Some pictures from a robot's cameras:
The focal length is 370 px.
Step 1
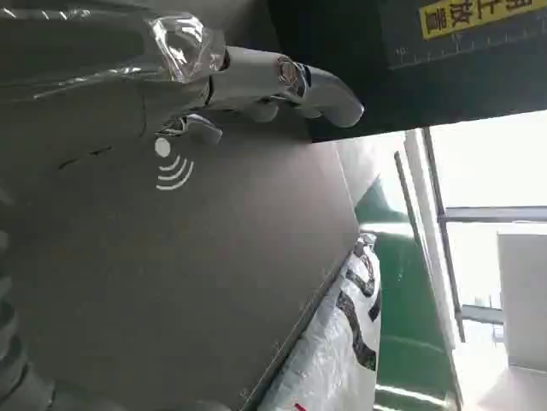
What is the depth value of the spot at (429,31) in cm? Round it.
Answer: 29 cm.
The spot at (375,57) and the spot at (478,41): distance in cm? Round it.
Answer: 8 cm.
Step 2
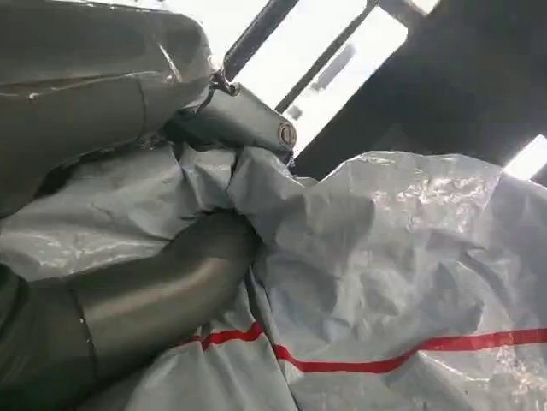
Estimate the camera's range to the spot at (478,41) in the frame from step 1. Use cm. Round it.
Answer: 28 cm.
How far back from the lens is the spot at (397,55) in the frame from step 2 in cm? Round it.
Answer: 36 cm.
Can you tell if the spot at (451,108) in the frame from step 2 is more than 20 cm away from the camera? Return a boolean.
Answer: True
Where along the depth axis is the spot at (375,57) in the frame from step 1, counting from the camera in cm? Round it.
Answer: 32 cm.
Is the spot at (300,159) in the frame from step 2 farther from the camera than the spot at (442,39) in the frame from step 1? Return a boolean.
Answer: True
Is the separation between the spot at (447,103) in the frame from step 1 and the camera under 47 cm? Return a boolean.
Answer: True
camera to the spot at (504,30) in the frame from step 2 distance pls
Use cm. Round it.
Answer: 34 cm.
